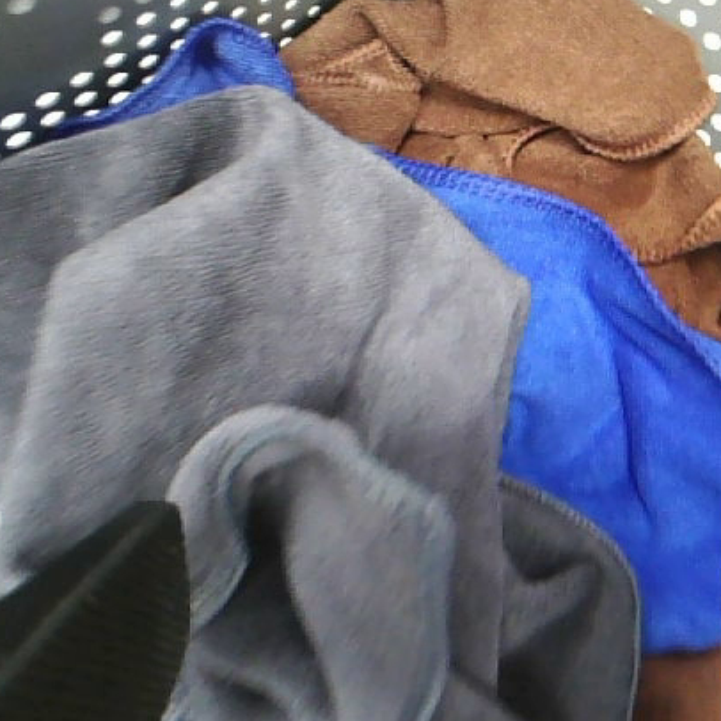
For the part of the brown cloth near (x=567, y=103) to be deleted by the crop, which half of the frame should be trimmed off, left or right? right
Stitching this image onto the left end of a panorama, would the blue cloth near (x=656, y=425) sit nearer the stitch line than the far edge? yes
